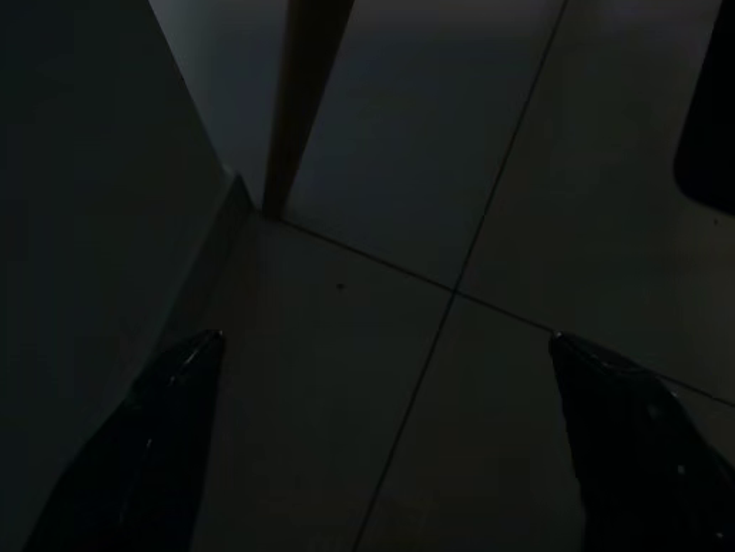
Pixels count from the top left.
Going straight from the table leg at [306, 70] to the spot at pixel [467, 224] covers 32.2 cm.
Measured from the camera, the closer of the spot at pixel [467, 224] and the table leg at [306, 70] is the table leg at [306, 70].
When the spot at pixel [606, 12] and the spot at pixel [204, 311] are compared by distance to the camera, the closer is the spot at pixel [204, 311].
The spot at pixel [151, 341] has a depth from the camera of 60.7 cm.
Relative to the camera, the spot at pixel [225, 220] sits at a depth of 65.3 cm.
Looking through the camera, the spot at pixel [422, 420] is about 65.5 cm away.
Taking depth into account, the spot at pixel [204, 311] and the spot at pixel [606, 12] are 67.9 cm apart.
